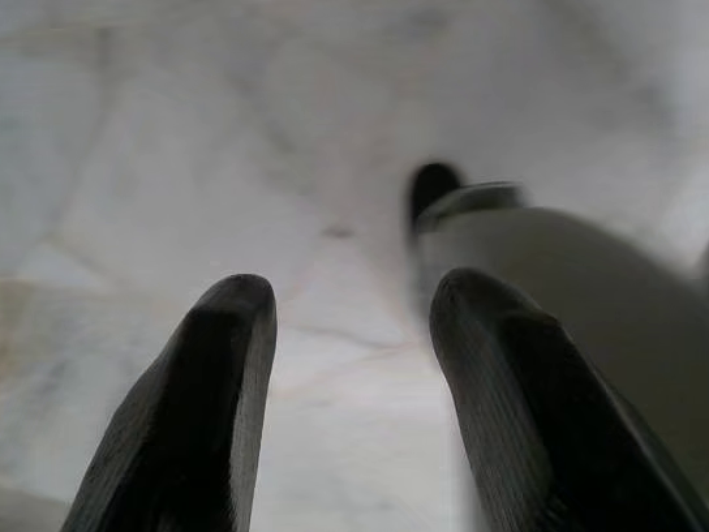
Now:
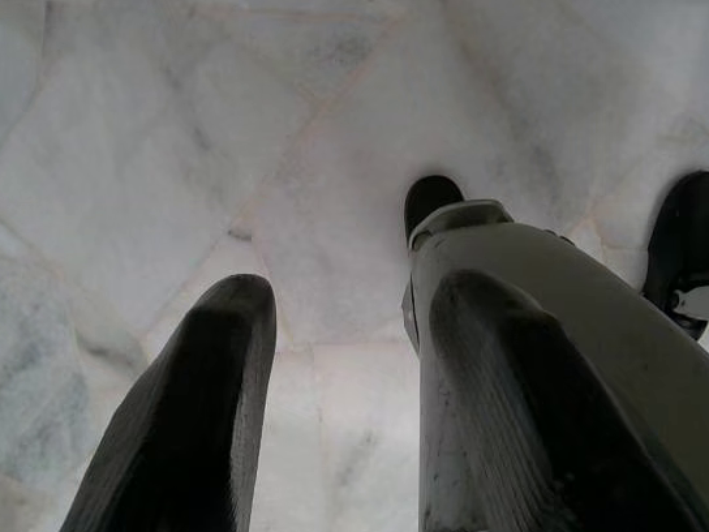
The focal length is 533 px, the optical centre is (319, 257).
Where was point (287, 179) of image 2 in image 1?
[378, 168]
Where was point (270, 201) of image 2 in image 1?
[363, 194]
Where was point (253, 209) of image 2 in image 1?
[346, 205]
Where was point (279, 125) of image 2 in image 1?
[362, 113]
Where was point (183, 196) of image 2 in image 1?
[270, 204]
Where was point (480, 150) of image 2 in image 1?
[580, 103]
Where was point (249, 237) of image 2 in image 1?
[346, 235]
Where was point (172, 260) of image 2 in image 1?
[269, 271]
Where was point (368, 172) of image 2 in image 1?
[463, 146]
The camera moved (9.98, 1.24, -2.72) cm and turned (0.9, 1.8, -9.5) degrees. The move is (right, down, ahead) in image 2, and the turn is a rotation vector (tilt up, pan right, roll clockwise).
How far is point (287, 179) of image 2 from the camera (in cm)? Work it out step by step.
Match in image 1: (378, 168)
Lens distortion: small
Corrected for the turn = (378, 168) rotated by (-0.9, -1.8, 9.5) degrees = (374, 186)
Shift in x = 374 - 287 = 87 px
Pixels from centre = 374 - 319 = 55 px
Depth = (focal length * move right - pixels from centre * move ahead) / shift = (533 * 9.98 - 55 * (-2.72)) / 87 = (5319.34 - (-149.6)) / 87 = 5468.94 / 87 = 62.9 cm
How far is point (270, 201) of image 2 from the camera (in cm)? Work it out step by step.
Match in image 1: (363, 194)
Lens distortion: small
Corrected for the turn = (363, 194) rotated by (-0.9, -1.8, 9.5) degrees = (355, 209)
Shift in x = 355 - 270 = 85 px
Pixels from centre = 355 - 319 = 36 px
Depth = (focal length * move right - pixels from centre * move ahead) / shift = (533 * 9.98 - 36 * (-2.72)) / 85 = (5319.34 - (-97.92)) / 85 = 5417.26 / 85 = 63.7 cm
